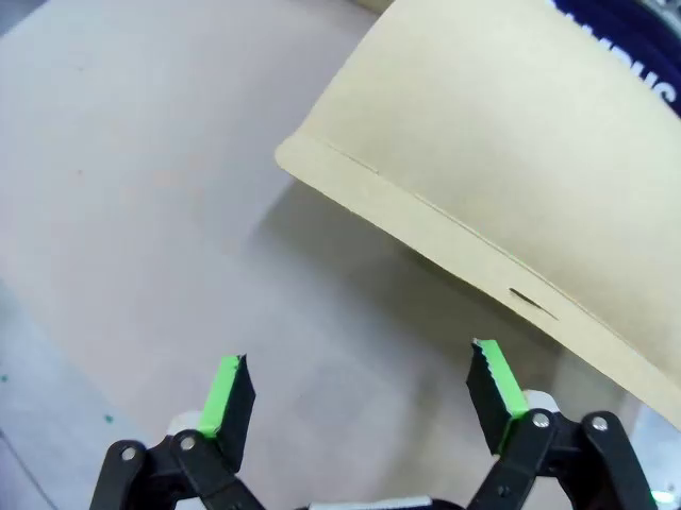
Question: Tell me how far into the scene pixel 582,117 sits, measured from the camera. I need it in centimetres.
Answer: 15.3

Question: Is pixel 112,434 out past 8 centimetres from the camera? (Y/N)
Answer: Y

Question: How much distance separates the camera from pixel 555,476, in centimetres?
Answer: 8.6

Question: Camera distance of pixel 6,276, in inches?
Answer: 6.2

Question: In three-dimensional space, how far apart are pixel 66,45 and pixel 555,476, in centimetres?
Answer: 38.5

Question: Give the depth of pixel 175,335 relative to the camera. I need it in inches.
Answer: 6.6

